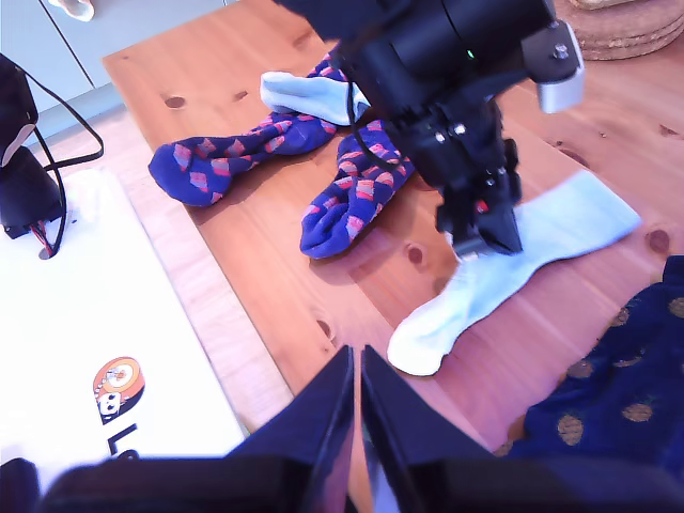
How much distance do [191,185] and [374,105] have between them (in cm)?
23.5

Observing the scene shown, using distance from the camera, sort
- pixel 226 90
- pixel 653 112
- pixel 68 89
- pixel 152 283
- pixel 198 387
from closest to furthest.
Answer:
pixel 198 387 < pixel 152 283 < pixel 653 112 < pixel 226 90 < pixel 68 89

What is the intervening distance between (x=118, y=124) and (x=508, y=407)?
2.158 m

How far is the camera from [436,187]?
33.1 cm

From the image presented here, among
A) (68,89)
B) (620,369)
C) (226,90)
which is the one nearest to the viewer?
(620,369)

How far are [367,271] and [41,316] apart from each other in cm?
26.7

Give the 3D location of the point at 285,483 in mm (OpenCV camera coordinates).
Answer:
(-7, 25, 55)

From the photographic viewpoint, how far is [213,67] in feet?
2.129

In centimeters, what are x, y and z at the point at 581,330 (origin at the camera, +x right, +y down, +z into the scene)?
(16.2, 5.0, 33.8)

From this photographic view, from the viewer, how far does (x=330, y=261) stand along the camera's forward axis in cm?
41.0

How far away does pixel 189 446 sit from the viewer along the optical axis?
30.9 cm

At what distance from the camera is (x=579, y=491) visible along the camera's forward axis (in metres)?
0.053

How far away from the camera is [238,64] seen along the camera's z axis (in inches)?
25.31

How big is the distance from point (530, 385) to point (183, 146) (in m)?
0.361

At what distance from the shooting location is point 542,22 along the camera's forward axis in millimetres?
258

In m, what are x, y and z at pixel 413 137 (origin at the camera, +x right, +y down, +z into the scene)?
(0.040, -0.076, 0.302)

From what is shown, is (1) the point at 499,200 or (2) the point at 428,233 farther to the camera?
(2) the point at 428,233

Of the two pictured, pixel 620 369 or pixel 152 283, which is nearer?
pixel 620 369

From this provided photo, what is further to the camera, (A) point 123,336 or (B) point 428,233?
(B) point 428,233

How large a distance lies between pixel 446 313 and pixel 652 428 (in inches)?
5.33

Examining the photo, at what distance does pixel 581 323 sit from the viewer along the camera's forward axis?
34.1 cm

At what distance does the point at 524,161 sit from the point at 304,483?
0.435 m

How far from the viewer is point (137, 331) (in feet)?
1.221
